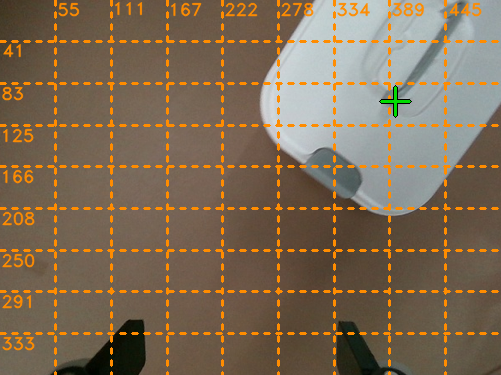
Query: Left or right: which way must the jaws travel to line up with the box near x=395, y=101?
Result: right
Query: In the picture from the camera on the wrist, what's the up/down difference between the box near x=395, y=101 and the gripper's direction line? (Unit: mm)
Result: up by 160
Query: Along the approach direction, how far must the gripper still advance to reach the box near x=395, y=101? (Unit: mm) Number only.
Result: 210
